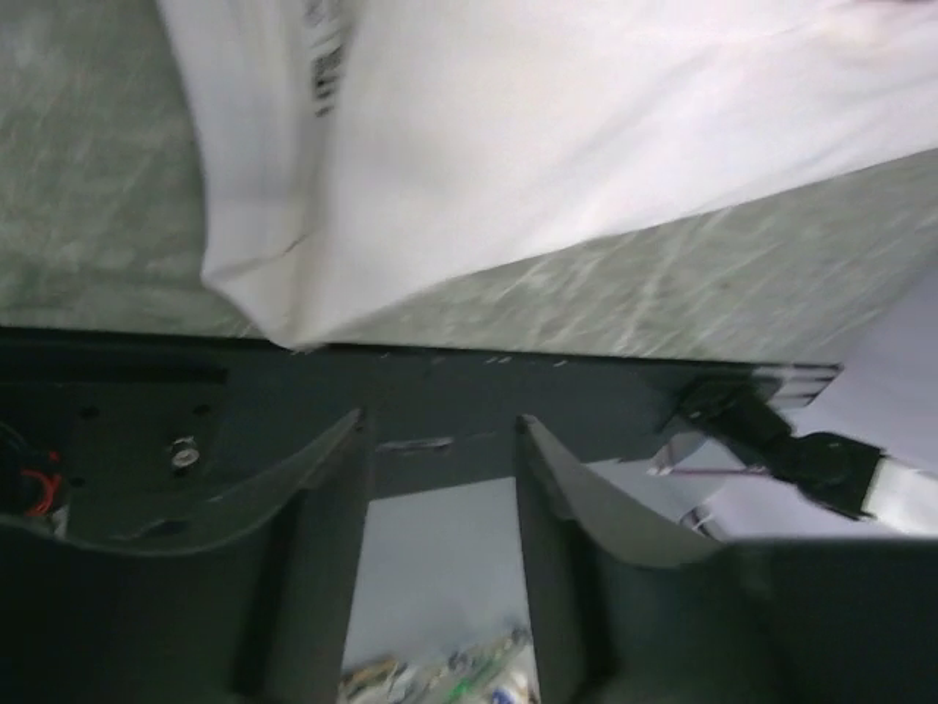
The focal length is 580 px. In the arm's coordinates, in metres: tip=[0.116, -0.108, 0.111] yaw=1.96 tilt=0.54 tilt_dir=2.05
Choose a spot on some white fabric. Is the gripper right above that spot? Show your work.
White fabric: pixel (496, 132)
Going straight down, the gripper lands at: (303, 213)
Gap right in the image ≈ 0.083 m
Gap up in the image ≈ 0.012 m
Image right, in the arm's axes = (cos(yaw), sin(yaw)) = (cos(1.96), sin(1.96)) = (-0.379, 0.925)
Image up, in the arm's axes = (-sin(yaw), cos(yaw)) = (-0.925, -0.379)
Move = gap right · image right + gap up · image up = 0.083 · (-0.379, 0.925) + 0.012 · (-0.925, -0.379) = (-0.043, 0.072) m
Goal = tip + move = (0.116, -0.108) + (-0.043, 0.072) = (0.073, -0.036) m
Distance to move = √((-0.043)² + 0.072²) = 0.084 m
Lined up (within 0.02 m)? 0.084 ≥ 0.02, so no
